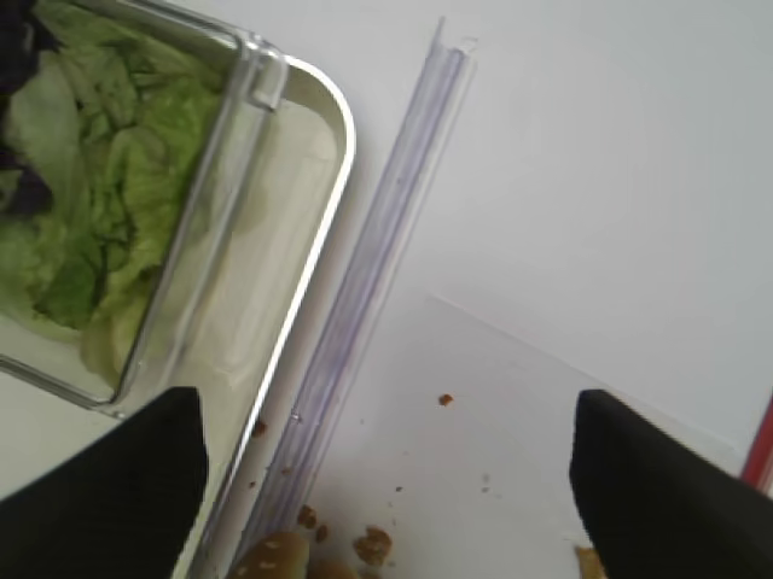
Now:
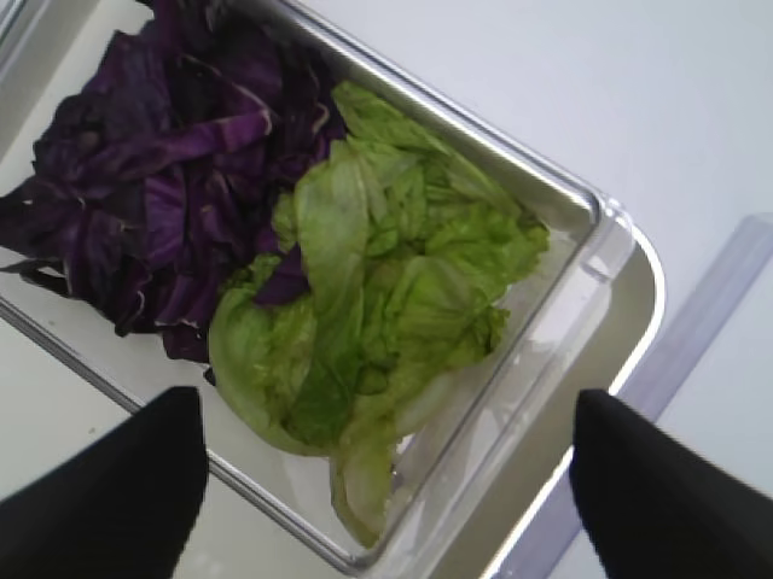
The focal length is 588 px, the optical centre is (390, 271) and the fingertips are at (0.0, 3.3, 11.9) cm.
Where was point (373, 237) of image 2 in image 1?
[87, 127]
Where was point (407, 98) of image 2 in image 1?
out of view
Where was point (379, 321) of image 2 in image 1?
[102, 198]
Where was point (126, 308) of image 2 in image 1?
out of view
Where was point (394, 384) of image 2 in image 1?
[137, 255]
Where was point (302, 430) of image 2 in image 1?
[56, 310]
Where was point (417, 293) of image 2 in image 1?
[130, 164]
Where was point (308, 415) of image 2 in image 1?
[60, 297]
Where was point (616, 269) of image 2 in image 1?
[275, 96]
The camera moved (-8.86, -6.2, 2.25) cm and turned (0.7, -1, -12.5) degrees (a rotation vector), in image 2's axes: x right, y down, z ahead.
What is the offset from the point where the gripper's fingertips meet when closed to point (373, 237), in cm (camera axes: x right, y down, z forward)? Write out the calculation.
In image 1: (87, 127)
Lens distortion: small
Without the rotation = (87, 127) rotated by (-0.7, 1, 12.5) degrees = (138, 75)
Disparity in x = 138 - 373 = -235 px
Pixels from centre = 138 - 390 = -252 px
Depth = (focal length * move right - pixels from centre * move ahead) / disparity = (588 * (-8.86) - (-252) * 2.25) / (-235) = (-5209.68 - (-567)) / (-235) = -4642.68 / (-235) = 19.8 cm
Right of the camera = (x - centre x) * depth / focal length = (373 - 390) * 19.8 / 588 = -0.6 cm
Down from the camera = (y - centre y) * depth / focal length = (237 - 271) * 19.8 / 588 = -1.1 cm
Offset = (right, down, depth) - fingertips = (-0.6, -1.1, 19.8) - (0.0, 3.3, 11.9) = (-0.6, -4.4, 7.9) cm
Between the fingers? no
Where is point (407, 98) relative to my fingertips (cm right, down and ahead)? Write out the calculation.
In image 1: out of view, so can't triangulate
Estimated depth: about 20.0 cm
Right of the camera = (x - centre x) * depth / focal length = (407 - 390) * 20.0 / 588 = 0.6 cm
Down from the camera = (y - centre y) * depth / focal length = (98 - 271) * 20.0 / 588 = -5.9 cm
Offset = (right, down, depth) - fingertips = (0.6, -5.9, 20.0) - (0.0, 3.3, 11.9) = (0.6, -9.2, 8.1) cm
Between the fingers? no
